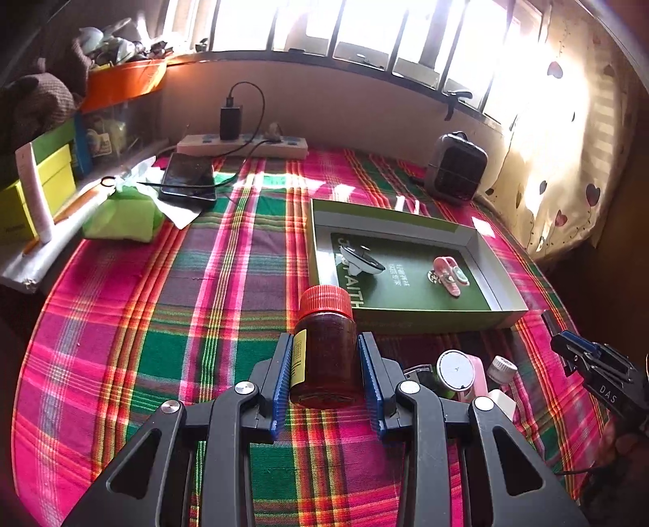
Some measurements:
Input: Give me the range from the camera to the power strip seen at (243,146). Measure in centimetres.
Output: Maybe 39.6 cm.
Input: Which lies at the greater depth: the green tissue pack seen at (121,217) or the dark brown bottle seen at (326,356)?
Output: My answer is the green tissue pack.
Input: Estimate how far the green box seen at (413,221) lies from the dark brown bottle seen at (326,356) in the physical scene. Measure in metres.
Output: Estimated: 0.250 m.
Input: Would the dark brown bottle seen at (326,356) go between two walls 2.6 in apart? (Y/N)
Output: Y
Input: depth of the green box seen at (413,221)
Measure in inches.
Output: About 11.6 in.
